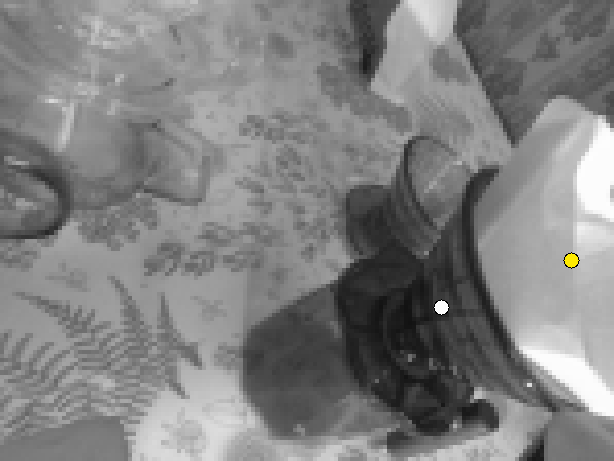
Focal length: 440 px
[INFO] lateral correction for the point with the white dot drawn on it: Right
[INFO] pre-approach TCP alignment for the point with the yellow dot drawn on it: 7.4cm to the right, 1.6cm up
